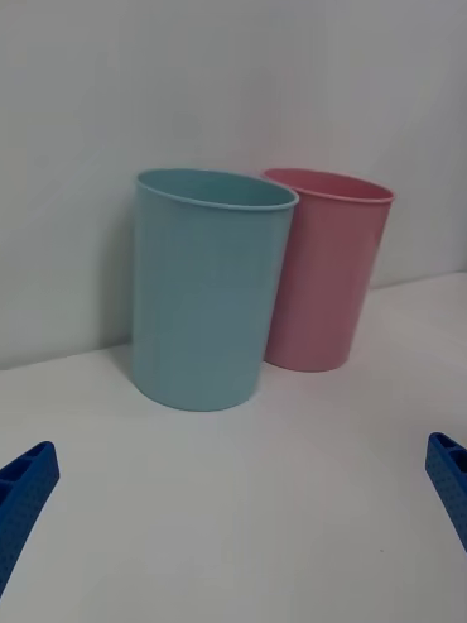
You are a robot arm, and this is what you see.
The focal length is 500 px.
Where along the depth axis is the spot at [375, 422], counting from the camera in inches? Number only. 20.7
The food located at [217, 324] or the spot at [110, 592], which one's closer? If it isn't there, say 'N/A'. N/A
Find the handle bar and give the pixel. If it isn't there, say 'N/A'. N/A
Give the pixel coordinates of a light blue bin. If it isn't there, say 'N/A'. [206, 291]
